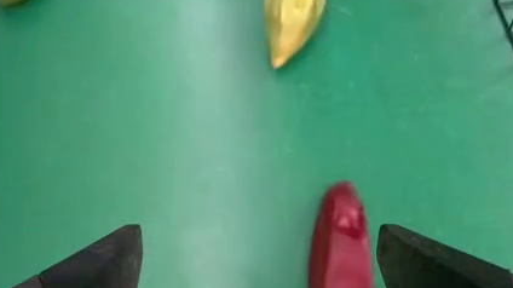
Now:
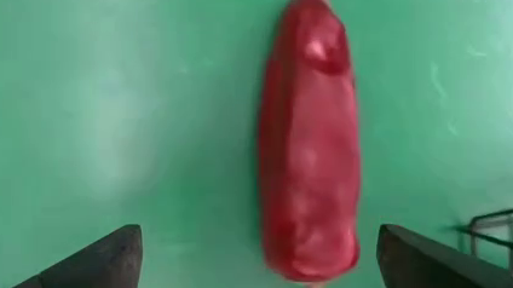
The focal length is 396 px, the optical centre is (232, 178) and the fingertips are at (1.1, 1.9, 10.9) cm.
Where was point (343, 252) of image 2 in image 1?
out of view
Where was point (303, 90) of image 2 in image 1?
[336, 248]
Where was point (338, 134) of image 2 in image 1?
[359, 277]
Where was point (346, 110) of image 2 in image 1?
[365, 262]
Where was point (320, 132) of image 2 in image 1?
[347, 276]
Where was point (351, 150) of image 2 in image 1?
[368, 287]
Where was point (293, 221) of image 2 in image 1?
out of view
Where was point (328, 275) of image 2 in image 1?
out of view
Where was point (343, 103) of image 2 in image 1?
[363, 257]
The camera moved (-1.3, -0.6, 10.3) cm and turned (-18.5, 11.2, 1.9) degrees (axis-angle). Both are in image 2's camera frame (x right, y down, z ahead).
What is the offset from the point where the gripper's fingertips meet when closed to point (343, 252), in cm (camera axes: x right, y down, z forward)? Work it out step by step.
Match in image 1: out of view, so can't triangulate
Estimated depth ≈ 15.5 cm
Right of the camera = (x − centre x) × depth ÷ focal length = (343 − 232) × 15.5 ÷ 396 = 4.3 cm
Down from the camera = (y − centre y) × depth ÷ focal length = (252 − 178) × 15.5 ÷ 396 = 2.9 cm
From the fingertips = (right, down, depth) − fingertips = (4.3, 2.9, 15.5) − (1.1, 1.9, 10.9) = (3.2, 1.0, 4.6) cm
Between the fingers? no
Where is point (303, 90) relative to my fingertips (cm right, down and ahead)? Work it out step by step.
Match in image 1: (336, 248)
Lens distortion: small
Without the rotation = (336, 248) rotated by (18.5, -11.2, -1.9) degrees = (256, 116)
Parallax in x = 256 − 303 = -47 px
Pixels from centre = 256 − 232 = 24 px
Depth = (focal length × move right − pixels from centre × move ahead) ÷ parallax = (396 × (-1.3) − 24 × 10.3) ÷ (-47) = (-514.8 − 247.2) ÷ (-47) = -762 ÷ (-47) = 16.2 cm
Right of the camera = (x − centre x) × depth ÷ focal length = (303 − 232) × 16.2 ÷ 396 = 2.9 cm
Down from the camera = (y − centre y) × depth ÷ focal length = (90 − 178) × 16.2 ÷ 396 = -3.6 cm
From the fingertips = (right, down, depth) − fingertips = (2.9, -3.6, 16.2) − (1.1, 1.9, 10.9) = (1.8, -5.5, 5.3) cm
Between the fingers? no
